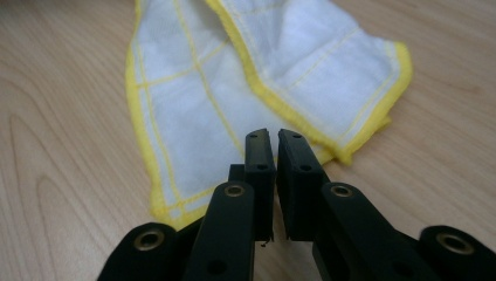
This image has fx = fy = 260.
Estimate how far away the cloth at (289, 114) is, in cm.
13.4
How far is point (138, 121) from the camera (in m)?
0.13
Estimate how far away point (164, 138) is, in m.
0.12
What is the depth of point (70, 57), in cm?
17.1
